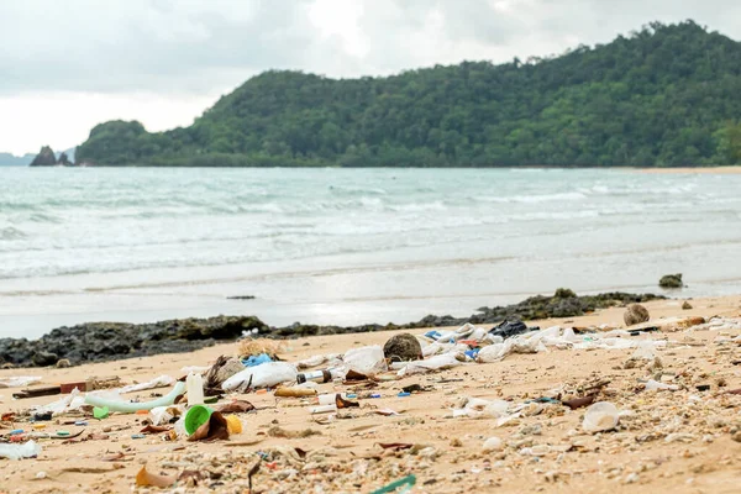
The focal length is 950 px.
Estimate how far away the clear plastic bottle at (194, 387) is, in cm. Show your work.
Edges: (193, 372), (195, 405)
Real size ≈ 21.8 cm
Apparent size = √((195 - 193)² + (405 - 372)²) = 33 px
Distance from the camera = focal length × real size / apparent size = 950 × 21.8 / 33 = 627.6 cm
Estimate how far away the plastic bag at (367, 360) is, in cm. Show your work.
Edges: (342, 360), (385, 360)
Real size ≈ 33.9 cm
Apparent size = 385 - 342 = 43 px
Distance from the camera = focal length × real size / apparent size = 950 × 33.9 / 43 = 749.0 cm
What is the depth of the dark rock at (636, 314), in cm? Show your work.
Edges: (623, 315), (650, 315)
Real size ≈ 28.1 cm
Apparent size = 650 - 623 = 27 px
Distance from the camera = focal length × real size / apparent size = 950 × 28.1 / 27 = 988.7 cm
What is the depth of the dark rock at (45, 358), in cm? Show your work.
Edges: (32, 359), (58, 359)
Real size ≈ 27.9 cm
Apparent size = 58 - 32 = 26 px
Distance from the camera = focal length × real size / apparent size = 950 × 27.9 / 26 = 1019.4 cm
